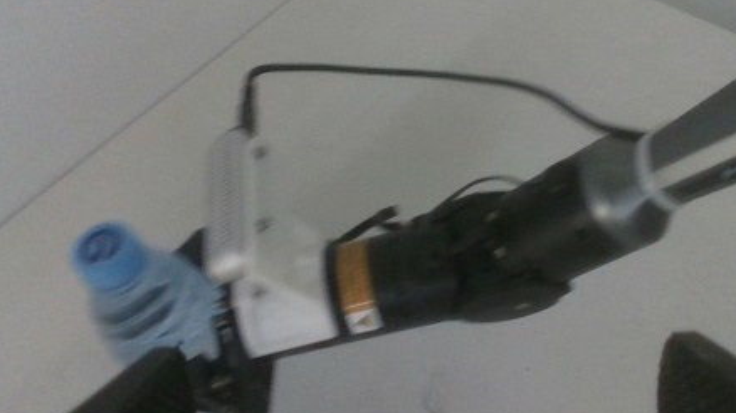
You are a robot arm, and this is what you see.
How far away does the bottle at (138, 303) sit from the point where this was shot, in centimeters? 43.6
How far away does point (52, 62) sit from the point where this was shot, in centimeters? 59.7
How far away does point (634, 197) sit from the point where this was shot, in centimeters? 33.4
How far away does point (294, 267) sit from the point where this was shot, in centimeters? 39.9
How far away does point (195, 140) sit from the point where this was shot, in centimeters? 67.4
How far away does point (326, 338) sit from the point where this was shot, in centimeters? 41.7
